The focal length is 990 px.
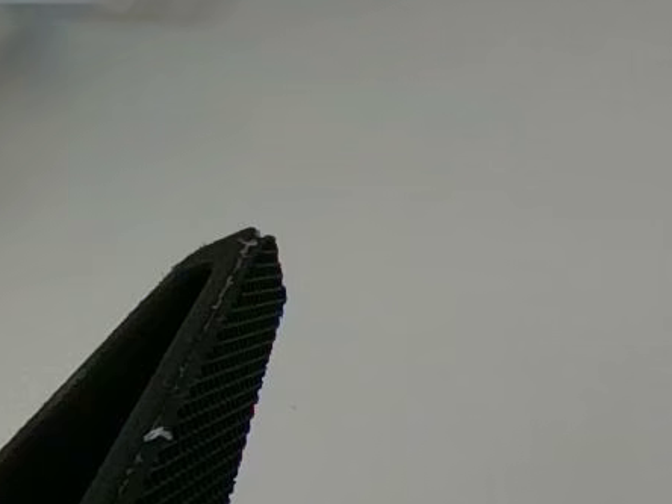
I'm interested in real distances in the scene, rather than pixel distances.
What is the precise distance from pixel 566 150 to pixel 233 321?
318 mm

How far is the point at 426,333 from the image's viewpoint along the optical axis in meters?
0.334

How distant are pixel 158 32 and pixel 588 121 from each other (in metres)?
0.231

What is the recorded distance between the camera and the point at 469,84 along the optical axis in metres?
0.459

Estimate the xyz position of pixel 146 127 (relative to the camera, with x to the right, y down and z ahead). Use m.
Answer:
(-0.079, -0.054, 0.461)

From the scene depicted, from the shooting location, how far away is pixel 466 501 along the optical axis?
278mm

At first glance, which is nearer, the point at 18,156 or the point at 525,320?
the point at 525,320

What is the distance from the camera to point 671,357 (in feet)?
1.004

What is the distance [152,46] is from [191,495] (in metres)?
0.448

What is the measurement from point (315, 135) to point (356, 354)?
13.6 cm

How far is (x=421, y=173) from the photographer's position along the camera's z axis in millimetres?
408

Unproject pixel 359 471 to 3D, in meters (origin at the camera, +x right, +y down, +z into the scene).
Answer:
(0.008, 0.065, 0.294)

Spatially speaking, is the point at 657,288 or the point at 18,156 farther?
the point at 18,156

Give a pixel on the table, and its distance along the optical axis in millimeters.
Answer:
(566,115), 427 millimeters

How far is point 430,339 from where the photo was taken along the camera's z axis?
331 mm

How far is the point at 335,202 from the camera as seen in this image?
0.398 metres

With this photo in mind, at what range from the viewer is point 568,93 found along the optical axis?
17.34 inches
